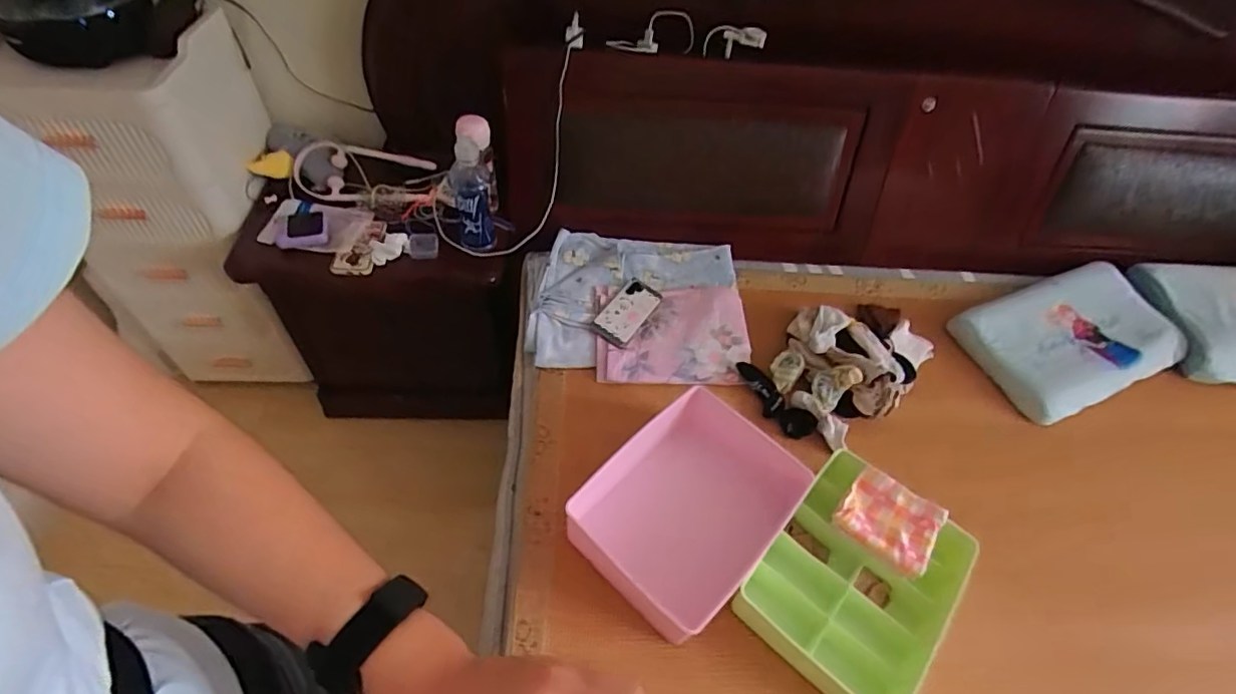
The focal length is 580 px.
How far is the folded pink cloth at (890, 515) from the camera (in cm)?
84.4
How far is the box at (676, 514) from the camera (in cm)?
85.8
